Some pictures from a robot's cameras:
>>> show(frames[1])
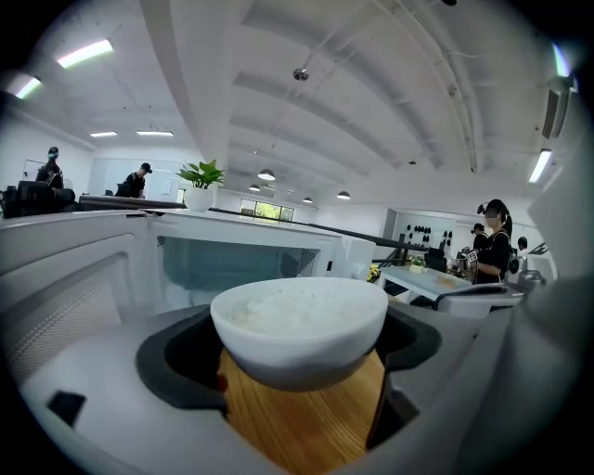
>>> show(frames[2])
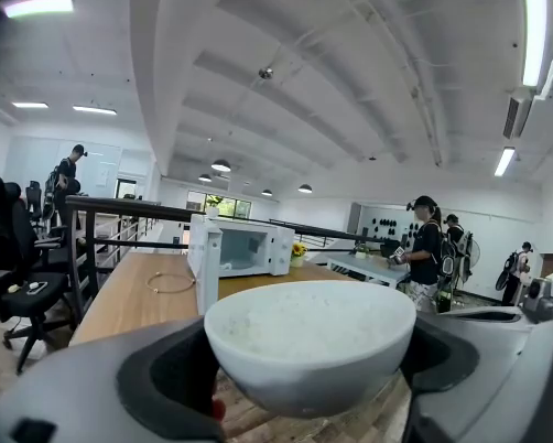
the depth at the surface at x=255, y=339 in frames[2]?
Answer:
Roughly 0.08 metres from the viewpoint.
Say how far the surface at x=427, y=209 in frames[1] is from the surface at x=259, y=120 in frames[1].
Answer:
5.60 metres or so.
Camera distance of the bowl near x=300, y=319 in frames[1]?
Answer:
Around 0.08 metres.
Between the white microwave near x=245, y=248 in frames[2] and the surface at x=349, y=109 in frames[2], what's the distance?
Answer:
They're about 3.83 metres apart.
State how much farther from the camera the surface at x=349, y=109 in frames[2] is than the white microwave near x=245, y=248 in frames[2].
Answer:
Depth difference is 2.13 metres.
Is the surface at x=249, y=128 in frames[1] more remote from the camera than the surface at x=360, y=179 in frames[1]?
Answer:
No
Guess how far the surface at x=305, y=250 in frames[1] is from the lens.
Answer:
Maybe 0.33 metres.
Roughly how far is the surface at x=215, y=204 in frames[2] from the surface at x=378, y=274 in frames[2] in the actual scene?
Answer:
Roughly 1.33 metres in a straight line.
